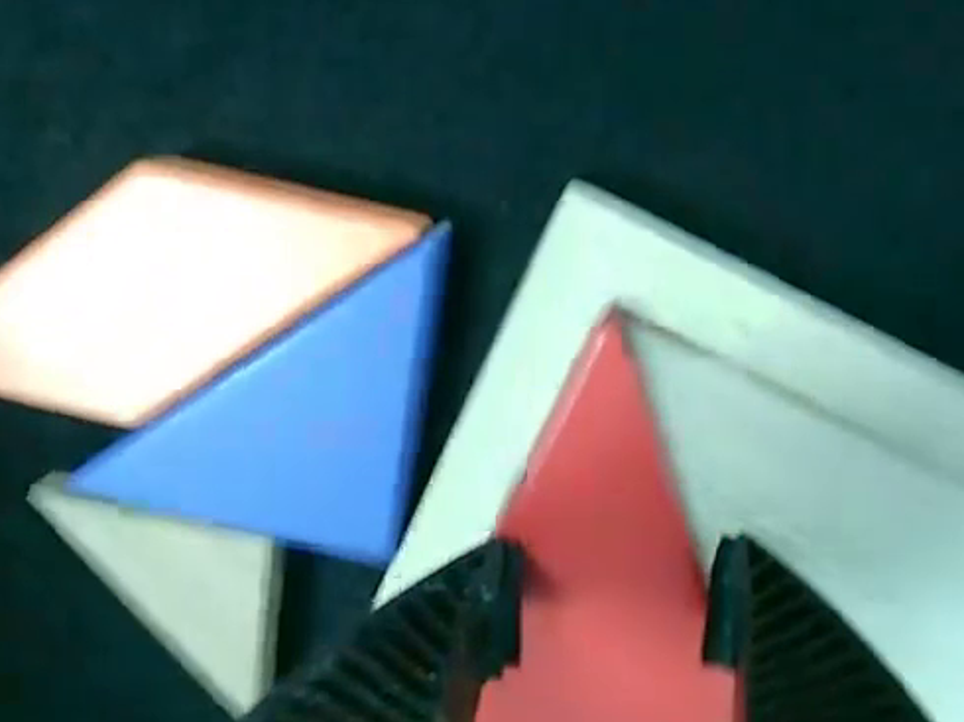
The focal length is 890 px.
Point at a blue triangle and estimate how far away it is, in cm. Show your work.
Position in the image: (305, 443)
Opposite edges: (256, 353), (392, 553)
Size in the image = √((392 - 256)² + (553 - 353)²) = 242 px
Physical size ≈ 3.4 cm
Depth = focal length × physical size / size in the image = 890 × 3.4 / 242 = 12.5 cm
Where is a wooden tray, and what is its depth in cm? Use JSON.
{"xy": [787, 325], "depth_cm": 11.3}
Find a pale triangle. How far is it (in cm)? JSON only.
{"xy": [187, 581], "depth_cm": 13.3}
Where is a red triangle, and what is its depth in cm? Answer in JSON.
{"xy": [591, 443], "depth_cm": 12.2}
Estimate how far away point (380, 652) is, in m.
0.10
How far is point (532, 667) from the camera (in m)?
0.14
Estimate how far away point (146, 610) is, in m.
0.14
